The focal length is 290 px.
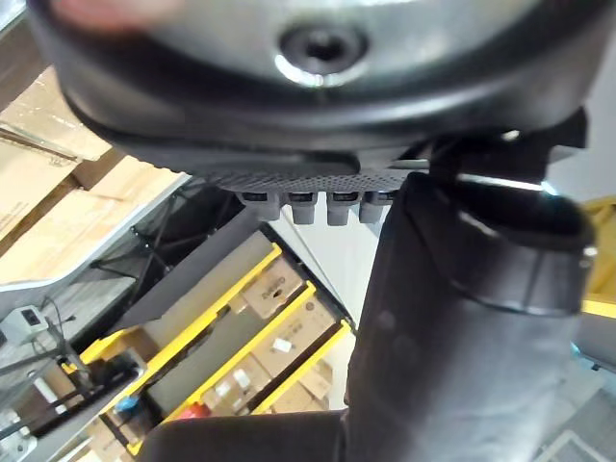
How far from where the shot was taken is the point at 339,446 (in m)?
0.086

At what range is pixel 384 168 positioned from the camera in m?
0.067

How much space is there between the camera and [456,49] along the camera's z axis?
0.124ft

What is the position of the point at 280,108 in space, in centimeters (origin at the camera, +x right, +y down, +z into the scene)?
(-0.6, -2.2, 4.6)

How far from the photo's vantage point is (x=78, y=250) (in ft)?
1.746

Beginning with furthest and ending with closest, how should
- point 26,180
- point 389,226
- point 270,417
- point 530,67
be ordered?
point 26,180
point 270,417
point 389,226
point 530,67

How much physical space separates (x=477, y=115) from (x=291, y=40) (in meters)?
0.029

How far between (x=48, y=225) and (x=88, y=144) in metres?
0.158

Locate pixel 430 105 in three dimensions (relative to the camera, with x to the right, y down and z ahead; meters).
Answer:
(0.016, -0.021, 0.043)

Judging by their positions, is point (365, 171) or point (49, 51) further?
point (365, 171)

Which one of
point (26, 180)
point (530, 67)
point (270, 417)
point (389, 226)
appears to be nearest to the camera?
point (530, 67)

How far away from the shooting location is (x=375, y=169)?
0.067m

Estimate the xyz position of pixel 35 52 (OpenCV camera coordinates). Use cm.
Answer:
(-26.8, -18.2, 25.9)

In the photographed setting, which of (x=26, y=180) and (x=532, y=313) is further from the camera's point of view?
(x=26, y=180)

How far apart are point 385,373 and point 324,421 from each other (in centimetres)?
4.5

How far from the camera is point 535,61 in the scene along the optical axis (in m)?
0.037

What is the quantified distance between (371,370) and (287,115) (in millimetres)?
57

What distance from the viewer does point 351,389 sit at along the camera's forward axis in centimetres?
7.6

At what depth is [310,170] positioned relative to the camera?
63mm

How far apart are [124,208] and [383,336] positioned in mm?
592

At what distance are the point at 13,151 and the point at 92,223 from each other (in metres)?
0.198

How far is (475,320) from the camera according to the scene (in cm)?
4.6
